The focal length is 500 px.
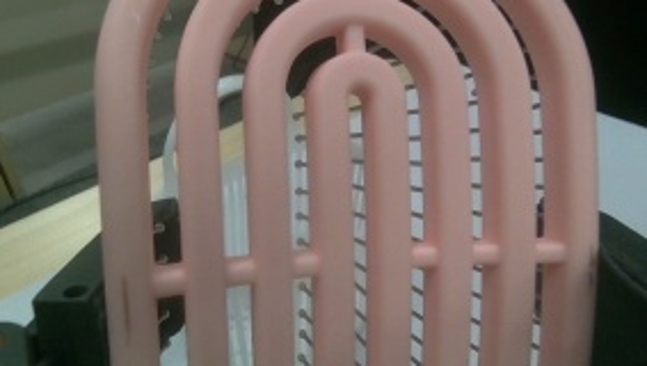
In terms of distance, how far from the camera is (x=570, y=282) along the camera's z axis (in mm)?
71

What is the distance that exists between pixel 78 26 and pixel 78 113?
0.954ft

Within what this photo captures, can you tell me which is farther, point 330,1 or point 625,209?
point 625,209

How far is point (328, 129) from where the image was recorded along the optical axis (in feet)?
0.22

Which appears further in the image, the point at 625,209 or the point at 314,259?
the point at 625,209

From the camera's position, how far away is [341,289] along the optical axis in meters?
0.07

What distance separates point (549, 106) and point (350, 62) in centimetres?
3.0

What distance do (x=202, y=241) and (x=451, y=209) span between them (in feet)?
0.11

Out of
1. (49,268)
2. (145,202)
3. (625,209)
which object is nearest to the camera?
(145,202)

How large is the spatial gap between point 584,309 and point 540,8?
0.143 feet

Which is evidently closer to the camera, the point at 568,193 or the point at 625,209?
the point at 568,193

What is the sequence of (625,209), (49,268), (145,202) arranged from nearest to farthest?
(145,202) → (49,268) → (625,209)

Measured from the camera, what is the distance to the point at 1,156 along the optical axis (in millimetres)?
1319

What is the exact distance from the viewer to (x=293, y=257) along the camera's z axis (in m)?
0.07

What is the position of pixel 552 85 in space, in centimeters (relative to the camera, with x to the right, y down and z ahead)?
(3.3, -1.4, 7.2)

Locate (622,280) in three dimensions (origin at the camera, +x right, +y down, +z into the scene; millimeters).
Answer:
(41, 13, 69)

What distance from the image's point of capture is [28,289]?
31.6 centimetres

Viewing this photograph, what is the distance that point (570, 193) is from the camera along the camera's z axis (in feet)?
0.23

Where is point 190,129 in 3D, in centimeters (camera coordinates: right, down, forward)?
(-1.7, -0.7, 6.2)

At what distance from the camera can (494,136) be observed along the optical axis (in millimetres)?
71

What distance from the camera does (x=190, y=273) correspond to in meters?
0.06

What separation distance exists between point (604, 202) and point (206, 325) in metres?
0.44

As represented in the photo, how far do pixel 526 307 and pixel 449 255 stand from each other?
0.01 metres
